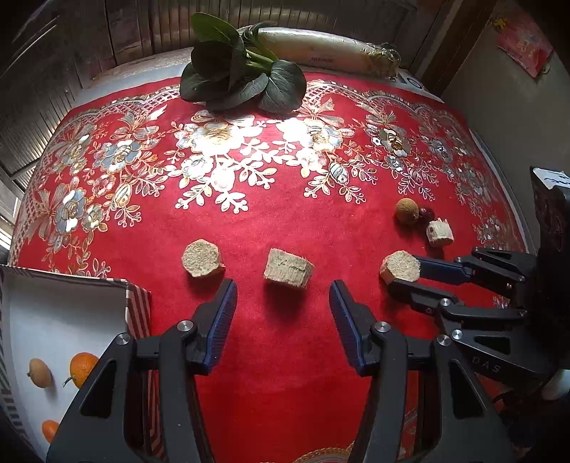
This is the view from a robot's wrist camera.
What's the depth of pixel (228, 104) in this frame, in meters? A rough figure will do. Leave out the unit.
0.20
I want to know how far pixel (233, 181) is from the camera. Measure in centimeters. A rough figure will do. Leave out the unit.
18
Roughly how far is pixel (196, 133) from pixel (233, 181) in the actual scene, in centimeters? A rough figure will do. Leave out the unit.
8
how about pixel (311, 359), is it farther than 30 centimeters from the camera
No
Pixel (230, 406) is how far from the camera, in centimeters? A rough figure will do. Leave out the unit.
11
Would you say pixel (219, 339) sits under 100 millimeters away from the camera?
Yes
